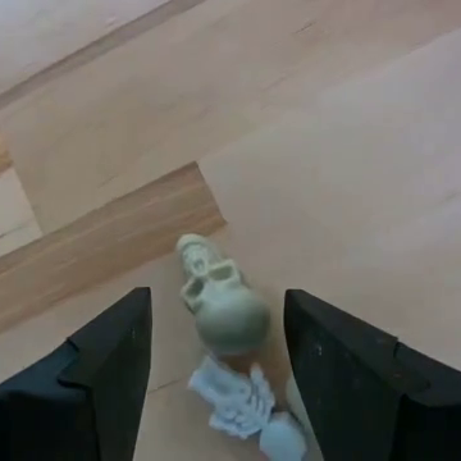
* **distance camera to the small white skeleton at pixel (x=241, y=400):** 10.7 cm
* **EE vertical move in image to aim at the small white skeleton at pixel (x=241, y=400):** Down
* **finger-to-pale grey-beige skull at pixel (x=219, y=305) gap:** 0.2 cm
